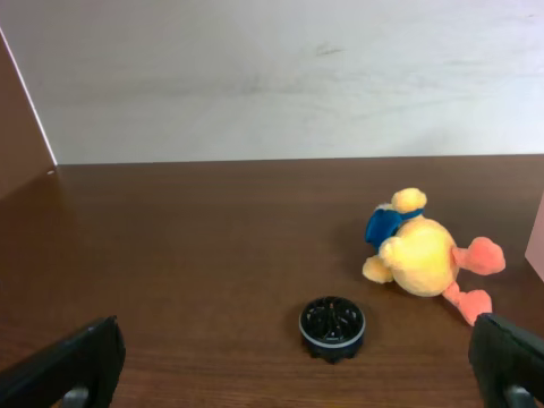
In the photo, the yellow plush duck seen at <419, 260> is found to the right of the gripper.
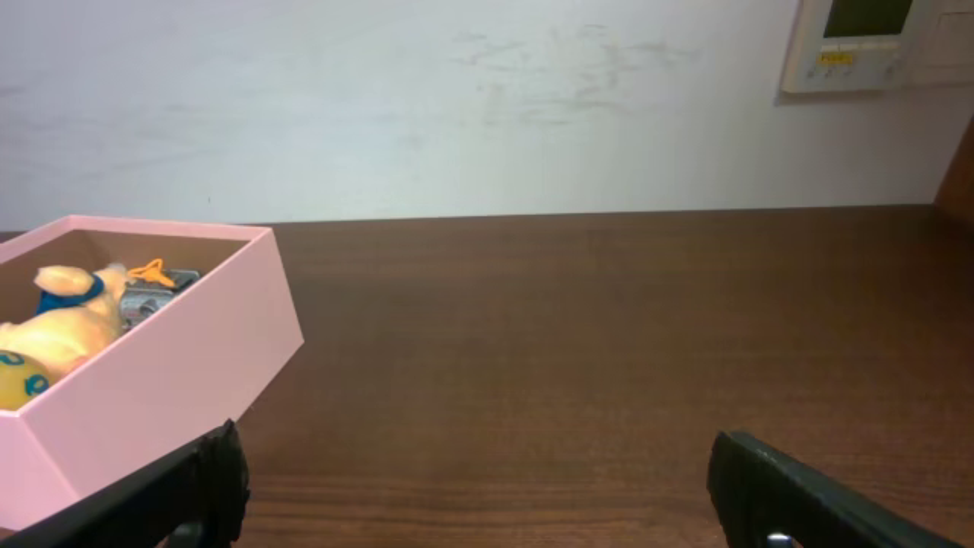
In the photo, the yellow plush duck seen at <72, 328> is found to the left of the gripper.
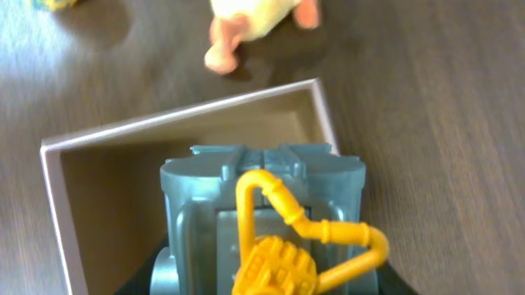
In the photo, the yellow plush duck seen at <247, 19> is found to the left of the gripper.
